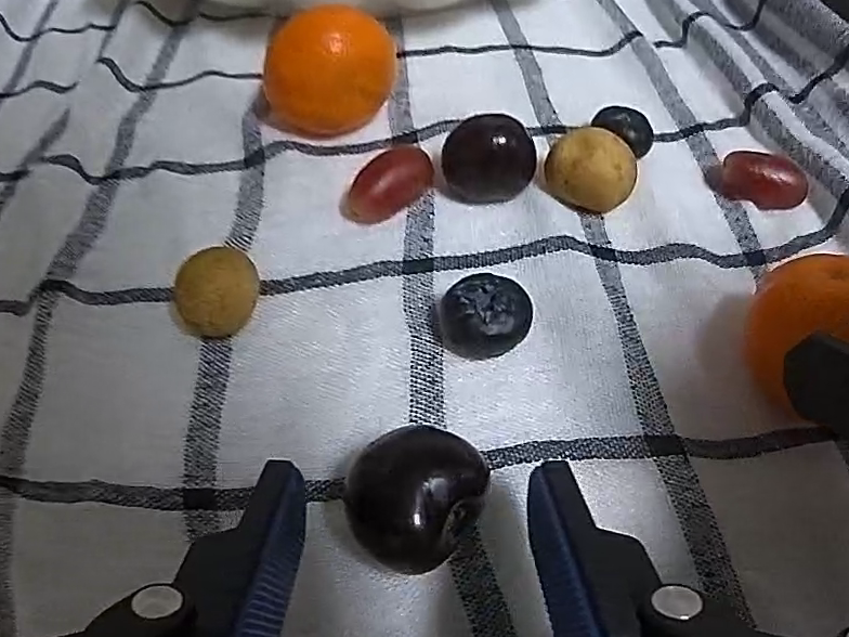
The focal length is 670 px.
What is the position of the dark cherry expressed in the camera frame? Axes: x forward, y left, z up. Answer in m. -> [0.119, -0.001, -0.038]
